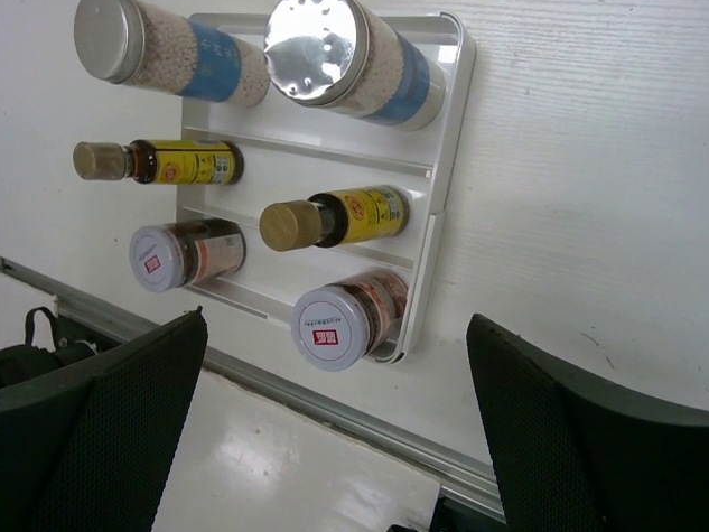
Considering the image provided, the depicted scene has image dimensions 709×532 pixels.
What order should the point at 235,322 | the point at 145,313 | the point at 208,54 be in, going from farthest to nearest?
the point at 145,313 → the point at 235,322 → the point at 208,54

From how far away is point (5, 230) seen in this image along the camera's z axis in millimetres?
698

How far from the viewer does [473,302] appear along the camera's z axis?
370mm

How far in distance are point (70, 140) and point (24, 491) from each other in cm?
63.7

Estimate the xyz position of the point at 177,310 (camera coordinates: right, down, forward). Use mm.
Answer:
(-220, 56, 542)

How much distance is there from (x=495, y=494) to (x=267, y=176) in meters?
0.370

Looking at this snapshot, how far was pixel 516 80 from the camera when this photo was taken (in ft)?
1.062

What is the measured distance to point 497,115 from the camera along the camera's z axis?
33.4 cm

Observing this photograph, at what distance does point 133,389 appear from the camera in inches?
3.92

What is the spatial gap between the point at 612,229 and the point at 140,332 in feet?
1.831

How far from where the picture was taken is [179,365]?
12.6 cm

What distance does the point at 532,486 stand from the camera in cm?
9.4

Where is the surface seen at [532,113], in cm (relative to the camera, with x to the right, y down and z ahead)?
(13.1, -11.2, 32.3)

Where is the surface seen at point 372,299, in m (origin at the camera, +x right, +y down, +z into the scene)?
(0.013, 0.025, 0.328)

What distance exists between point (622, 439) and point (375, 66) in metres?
0.219

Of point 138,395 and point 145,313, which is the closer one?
point 138,395

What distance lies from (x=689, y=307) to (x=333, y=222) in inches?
9.93

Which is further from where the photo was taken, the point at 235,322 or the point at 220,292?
the point at 235,322

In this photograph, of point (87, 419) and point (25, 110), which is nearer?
point (87, 419)

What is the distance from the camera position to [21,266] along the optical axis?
70.1 centimetres

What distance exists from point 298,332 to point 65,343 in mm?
525

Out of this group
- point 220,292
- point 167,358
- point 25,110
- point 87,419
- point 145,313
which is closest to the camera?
point 87,419

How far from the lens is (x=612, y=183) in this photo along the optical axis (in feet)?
1.009
